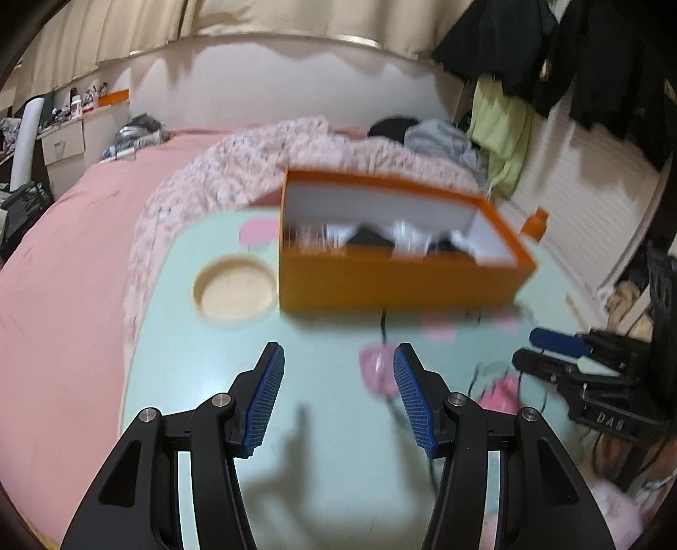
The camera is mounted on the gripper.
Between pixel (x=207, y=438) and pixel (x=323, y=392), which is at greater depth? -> Pixel (x=323, y=392)
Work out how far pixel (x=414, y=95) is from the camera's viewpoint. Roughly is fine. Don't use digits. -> One hundred seven centimetres
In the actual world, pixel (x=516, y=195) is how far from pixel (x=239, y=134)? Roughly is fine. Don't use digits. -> One hundred eleven centimetres
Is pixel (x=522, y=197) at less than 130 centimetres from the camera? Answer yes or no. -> Yes
